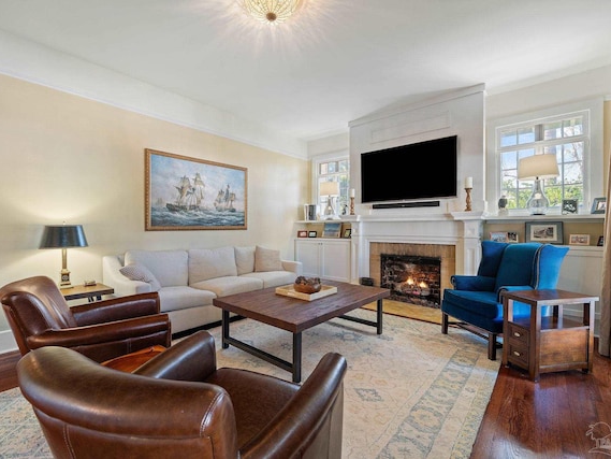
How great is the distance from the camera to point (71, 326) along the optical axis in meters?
1.81

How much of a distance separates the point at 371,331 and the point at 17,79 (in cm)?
421

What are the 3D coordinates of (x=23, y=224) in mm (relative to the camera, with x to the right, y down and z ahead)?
(-2666, -51, 2815)

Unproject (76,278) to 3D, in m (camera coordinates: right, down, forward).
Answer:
(-2.40, 0.52, 3.14)

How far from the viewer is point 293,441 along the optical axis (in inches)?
32.3

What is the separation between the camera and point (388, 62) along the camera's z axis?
325cm

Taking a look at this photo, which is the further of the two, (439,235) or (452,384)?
(439,235)

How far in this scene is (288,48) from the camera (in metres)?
2.98

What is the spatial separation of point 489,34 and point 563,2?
1.71 ft

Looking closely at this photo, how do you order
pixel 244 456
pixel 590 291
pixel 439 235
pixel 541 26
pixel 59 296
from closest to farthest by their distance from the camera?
pixel 244 456
pixel 59 296
pixel 541 26
pixel 590 291
pixel 439 235

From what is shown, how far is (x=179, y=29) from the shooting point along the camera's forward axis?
8.82 ft

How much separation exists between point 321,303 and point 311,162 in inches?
161

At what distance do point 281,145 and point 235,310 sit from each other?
384 cm

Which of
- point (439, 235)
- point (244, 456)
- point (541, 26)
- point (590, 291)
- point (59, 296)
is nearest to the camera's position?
point (244, 456)

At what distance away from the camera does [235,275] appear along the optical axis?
4275 mm

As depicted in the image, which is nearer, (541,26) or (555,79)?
(541,26)

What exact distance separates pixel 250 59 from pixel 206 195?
195 cm

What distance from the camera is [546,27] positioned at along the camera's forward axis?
2.69 metres

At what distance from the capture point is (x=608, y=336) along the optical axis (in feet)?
8.64

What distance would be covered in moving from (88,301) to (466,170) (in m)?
4.79

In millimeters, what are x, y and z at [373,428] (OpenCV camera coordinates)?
(377, 1112, 1693)

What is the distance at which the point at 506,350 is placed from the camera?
2401 mm

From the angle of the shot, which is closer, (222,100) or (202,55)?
(202,55)
